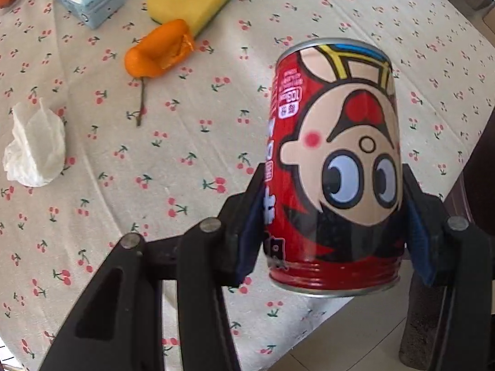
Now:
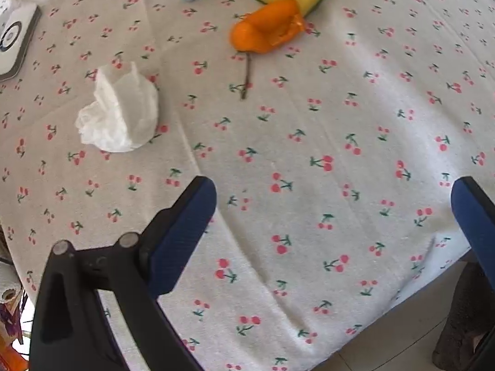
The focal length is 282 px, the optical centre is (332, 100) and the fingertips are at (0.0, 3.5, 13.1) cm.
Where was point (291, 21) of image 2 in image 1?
[182, 41]
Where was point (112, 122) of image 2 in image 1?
[25, 160]
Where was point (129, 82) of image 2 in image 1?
[40, 118]
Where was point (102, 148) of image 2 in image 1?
[24, 183]
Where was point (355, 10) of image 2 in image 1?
[251, 21]
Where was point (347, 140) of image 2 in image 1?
[239, 159]
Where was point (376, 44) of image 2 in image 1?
[270, 56]
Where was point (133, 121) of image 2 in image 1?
[43, 157]
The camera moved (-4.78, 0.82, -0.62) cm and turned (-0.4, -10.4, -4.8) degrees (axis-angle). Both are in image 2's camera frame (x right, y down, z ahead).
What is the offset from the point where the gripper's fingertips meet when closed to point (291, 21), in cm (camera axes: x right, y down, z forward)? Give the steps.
Match in image 1: (182, 41)
Lens distortion: too large to triangulate
Estimated depth ~ 23.2 cm
Right of the camera ~ -3.5 cm
Down from the camera ~ -6.8 cm
Offset = (right, down, depth) - fingertips = (-3.5, -6.8, 23.2) - (0.0, 3.5, 13.1) = (-3.5, -10.3, 10.1) cm
If I closed now, would that point be between the fingertips? no
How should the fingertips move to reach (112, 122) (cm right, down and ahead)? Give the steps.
Match in image 1: (25, 160)
Lens distortion: too large to triangulate
Estimated depth ~ 14.1 cm
Right of the camera ~ -14.3 cm
Down from the camera ~ 1.5 cm
Offset = (right, down, depth) - fingertips = (-14.3, 1.5, 14.1) - (0.0, 3.5, 13.1) = (-14.3, -2.0, 1.0) cm
If I closed now, would that point be between the fingertips? no
